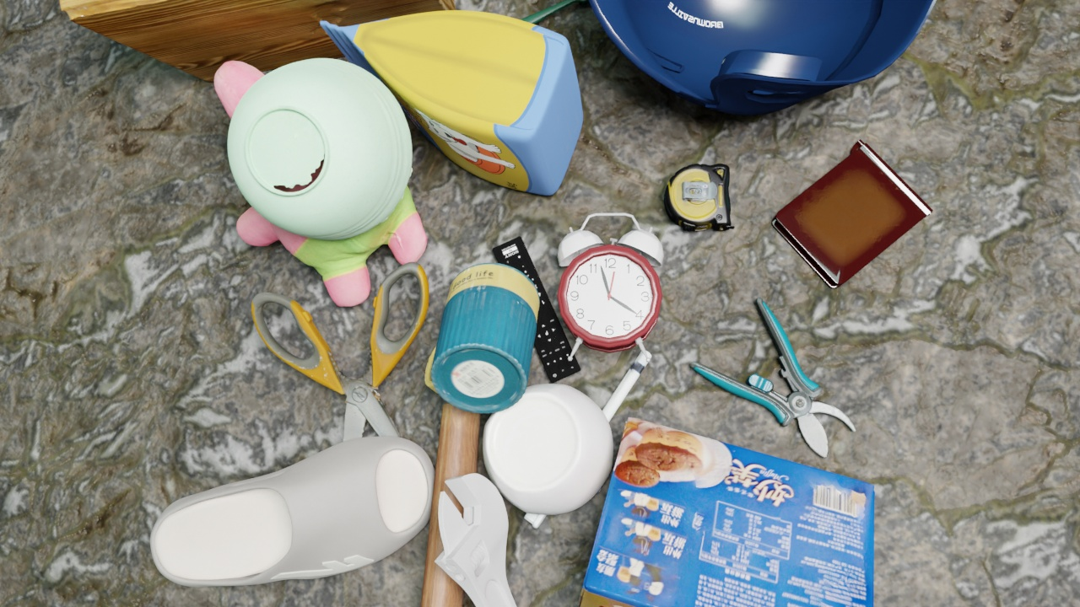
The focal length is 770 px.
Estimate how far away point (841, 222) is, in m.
0.693
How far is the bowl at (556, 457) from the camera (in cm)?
66.1
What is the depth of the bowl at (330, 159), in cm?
61.4
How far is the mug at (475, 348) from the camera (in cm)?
66.4
